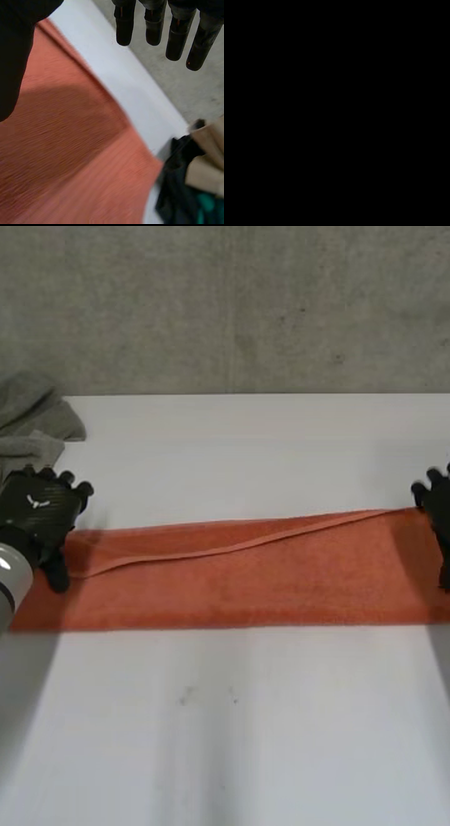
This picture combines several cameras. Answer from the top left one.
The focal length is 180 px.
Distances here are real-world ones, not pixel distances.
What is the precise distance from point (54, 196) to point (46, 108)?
87 mm

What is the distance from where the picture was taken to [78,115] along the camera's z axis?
0.726 feet

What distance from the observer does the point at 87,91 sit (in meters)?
0.265

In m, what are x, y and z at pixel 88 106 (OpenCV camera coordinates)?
(-0.031, -0.008, 0.247)

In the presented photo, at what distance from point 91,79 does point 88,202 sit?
0.181 meters

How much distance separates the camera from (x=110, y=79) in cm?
35.1

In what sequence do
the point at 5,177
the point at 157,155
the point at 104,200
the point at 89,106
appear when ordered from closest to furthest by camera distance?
the point at 5,177
the point at 104,200
the point at 89,106
the point at 157,155

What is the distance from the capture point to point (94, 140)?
0.714 ft

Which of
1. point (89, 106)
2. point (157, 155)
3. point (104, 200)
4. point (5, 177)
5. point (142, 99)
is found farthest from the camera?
point (142, 99)

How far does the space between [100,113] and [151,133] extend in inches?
5.08

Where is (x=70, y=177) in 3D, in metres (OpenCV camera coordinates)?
(-0.038, 0.059, 0.167)

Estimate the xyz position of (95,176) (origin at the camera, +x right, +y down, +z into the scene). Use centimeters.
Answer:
(-1.7, 6.6, 18.9)

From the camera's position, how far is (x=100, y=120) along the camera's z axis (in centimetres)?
24.7

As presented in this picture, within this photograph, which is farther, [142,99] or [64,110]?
[142,99]

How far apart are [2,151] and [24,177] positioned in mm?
25

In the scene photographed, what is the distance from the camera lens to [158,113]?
1.440 feet

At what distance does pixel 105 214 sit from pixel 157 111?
0.317m

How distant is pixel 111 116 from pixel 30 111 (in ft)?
0.400

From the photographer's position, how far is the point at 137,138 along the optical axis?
292 mm

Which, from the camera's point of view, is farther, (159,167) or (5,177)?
(159,167)

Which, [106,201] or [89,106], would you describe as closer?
[106,201]

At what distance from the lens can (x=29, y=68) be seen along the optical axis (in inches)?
8.16

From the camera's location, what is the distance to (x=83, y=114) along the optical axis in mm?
230
